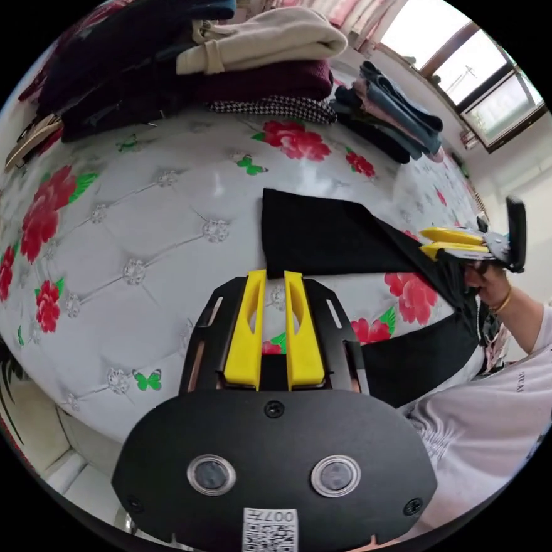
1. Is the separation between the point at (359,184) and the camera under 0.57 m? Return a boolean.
True
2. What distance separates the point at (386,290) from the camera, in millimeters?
Approx. 298 mm
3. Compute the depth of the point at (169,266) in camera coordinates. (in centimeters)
Approx. 21.3 cm
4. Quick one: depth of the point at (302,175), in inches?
Approx. 12.1 in
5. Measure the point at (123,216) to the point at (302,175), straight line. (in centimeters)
Approx. 32.4 cm
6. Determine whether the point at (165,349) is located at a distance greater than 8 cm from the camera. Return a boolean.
True
